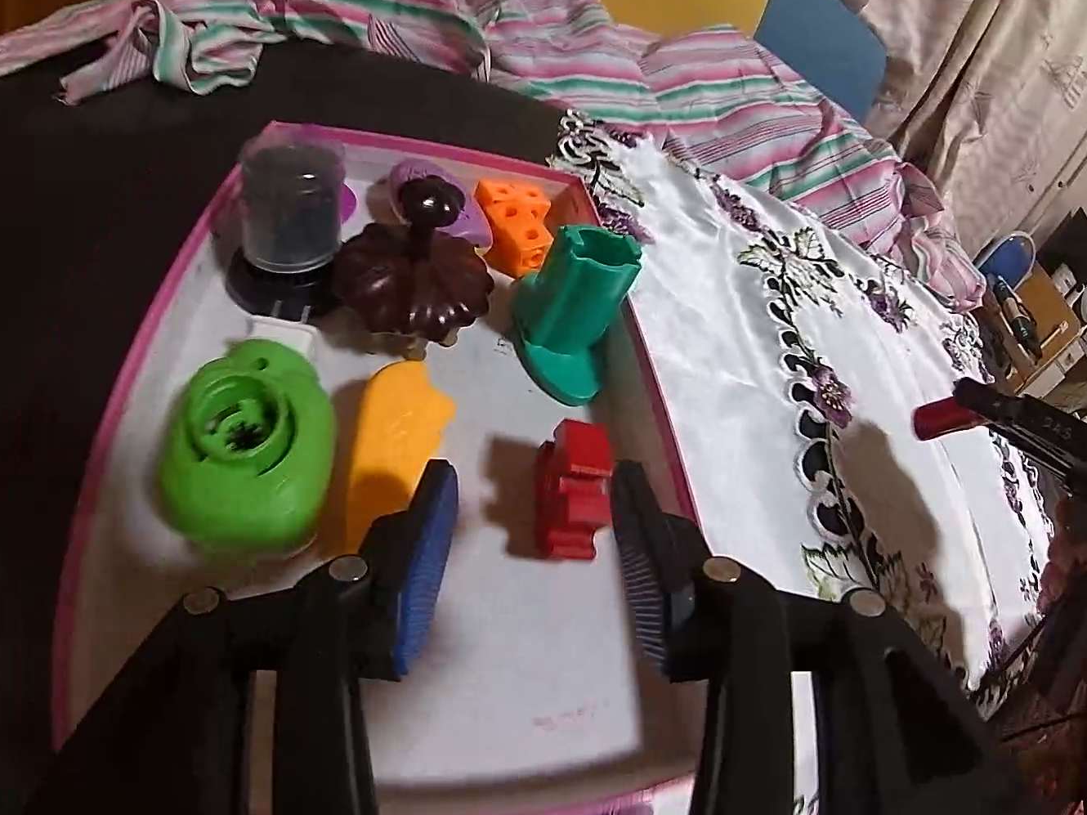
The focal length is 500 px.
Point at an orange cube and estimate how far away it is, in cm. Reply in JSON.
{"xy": [516, 223], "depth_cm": 25.0}
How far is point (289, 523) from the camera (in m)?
0.115
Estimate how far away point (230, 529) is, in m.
0.106
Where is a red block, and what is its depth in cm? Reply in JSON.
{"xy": [574, 499], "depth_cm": 14.8}
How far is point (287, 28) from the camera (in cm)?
36.7
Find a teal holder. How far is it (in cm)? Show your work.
Pixel: (574, 309)
Edges: (541, 387), (597, 226)
Size in pixels = √((597 - 541)² + (387 - 226)²) = 170 px
Physical size ≈ 7.0 cm
Distance from the camera = focal length · physical size / size in pixels = 500 · 7.0 / 170 = 20.6 cm
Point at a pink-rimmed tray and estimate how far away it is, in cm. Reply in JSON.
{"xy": [136, 358], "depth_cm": 12.6}
